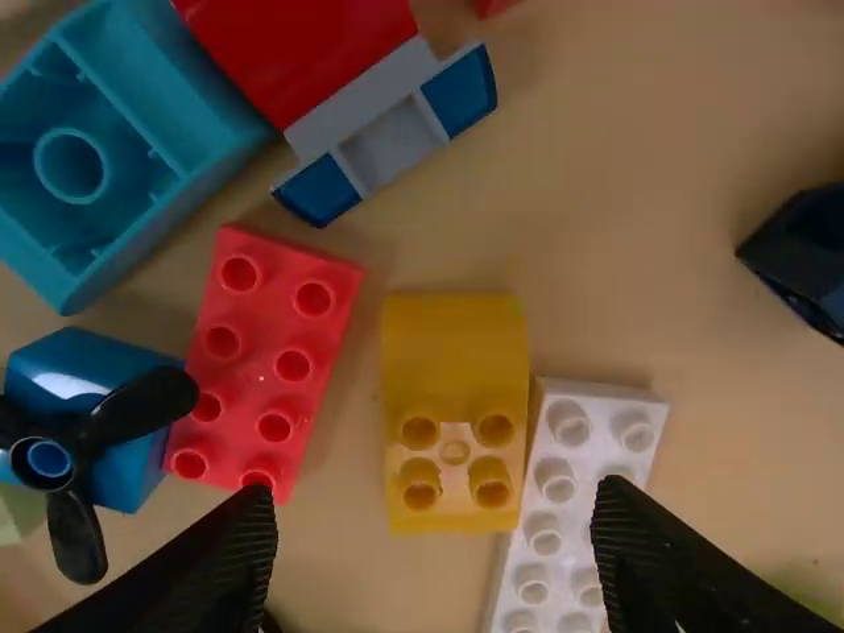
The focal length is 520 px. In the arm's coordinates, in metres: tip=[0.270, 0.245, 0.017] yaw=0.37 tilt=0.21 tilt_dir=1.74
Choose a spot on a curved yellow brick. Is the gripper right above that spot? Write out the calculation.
Curved yellow brick: pixel (455, 409)
Spot straight below the gripper: (431, 451)
Offset right in the picture ≈ 0.006 m
Offset up in the picture ≈ 0.010 m
Picture right, in the arm's axes = (cos(yaw), sin(yaw)) = (cos(0.37), sin(0.37)) = (0.932, 0.362)
Picture up, in the arm's axes = (-sin(yaw), cos(yaw)) = (-0.362, 0.932)
Move = offset right * picture right + offset up * picture up = 0.006 * (0.932, 0.362) + 0.010 * (-0.362, 0.932) = (0.002, 0.011) m
Goal = tip + move = (0.270, 0.245) + (0.002, 0.011) = (0.272, 0.256) m
Distance to move = sqrt(0.002^2 + 0.011^2) = 0.011 m
Lined up (within 0.02 m)? 0.011 < 0.02, so yes
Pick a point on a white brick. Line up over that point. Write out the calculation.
White brick: pixel (574, 488)
Spot straight below the gripper: (431, 451)
Offset right in the picture ≈ 0.037 m
Offset up in the picture ≈ -0.016 m
Picture right, in the arm's axes = (cos(yaw), sin(yaw)) = (cos(0.37), sin(0.37)) = (0.932, 0.362)
Picture up, in the arm's axes = (-sin(yaw), cos(yaw)) = (-0.362, 0.932)
Move = offset right * picture right + offset up * picture up = 0.037 * (0.932, 0.362) + (-0.016) * (-0.362, 0.932) = (0.040, -0.002) m
Goal = tip + move = (0.270, 0.245) + (0.040, -0.002) = (0.310, 0.243) m
Distance to move = sqrt(0.040^2 + (-0.002)^2) = 0.040 m
Lined up already (within 0.02 m)? 0.040 >= 0.02, so no
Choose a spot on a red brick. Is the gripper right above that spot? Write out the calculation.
Red brick: pixel (264, 355)
Spot straight below the gripper: (431, 451)
Offset right in the picture ≈ -0.037 m
Offset up in the picture ≈ 0.021 m
Picture right, in the arm's axes = (cos(yaw), sin(yaw)) = (cos(0.37), sin(0.37)) = (0.932, 0.362)
Picture up, in the arm's axes = (-sin(yaw), cos(yaw)) = (-0.362, 0.932)
Move = offset right * picture right + offset up * picture up = -0.037 * (0.932, 0.362) + 0.021 * (-0.362, 0.932) = (-0.042, 0.006) m
Goal = tip + move = (0.270, 0.245) + (-0.042, 0.006) = (0.228, 0.251) m
Distance to move = sqrt((-0.042)^2 + 0.006^2) = 0.042 m
Lined up (within 0.02 m)? 0.042 >= 0.02, so no
